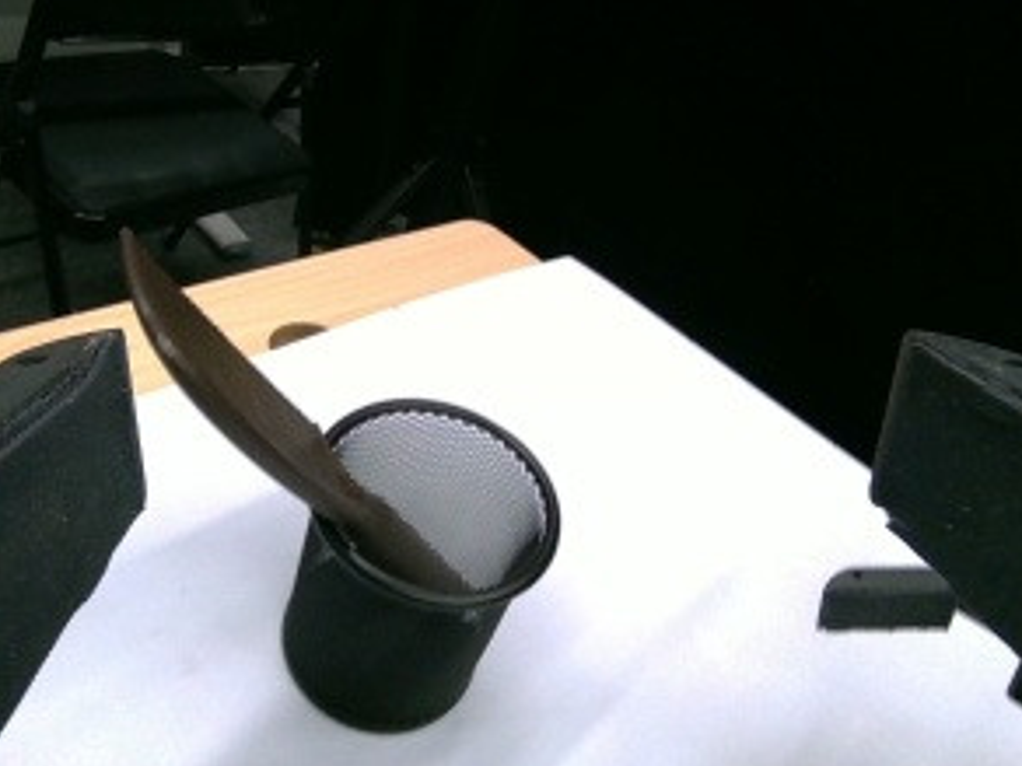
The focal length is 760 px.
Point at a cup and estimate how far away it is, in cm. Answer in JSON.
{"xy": [383, 638], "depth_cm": 25.6}
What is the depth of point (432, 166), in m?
1.494
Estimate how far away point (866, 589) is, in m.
0.237
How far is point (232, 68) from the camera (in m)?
2.154
